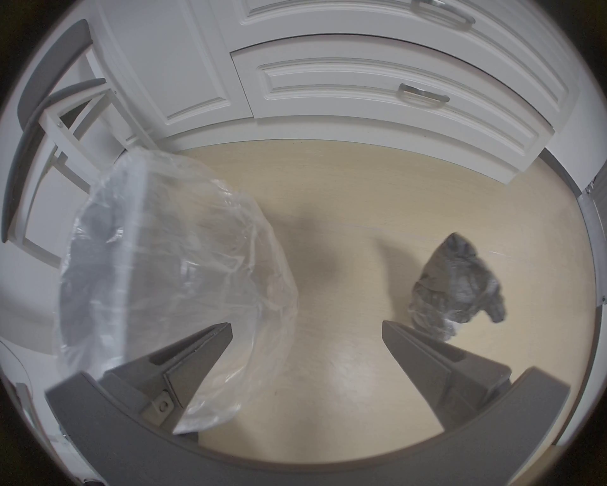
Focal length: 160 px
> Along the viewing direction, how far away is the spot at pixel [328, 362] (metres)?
0.223m
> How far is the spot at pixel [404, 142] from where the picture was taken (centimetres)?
34.2cm
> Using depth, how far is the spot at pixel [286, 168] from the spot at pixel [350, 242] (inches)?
9.5in
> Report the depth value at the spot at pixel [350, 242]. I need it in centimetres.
29.2cm
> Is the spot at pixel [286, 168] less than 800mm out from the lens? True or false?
True
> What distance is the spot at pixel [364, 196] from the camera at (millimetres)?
325mm
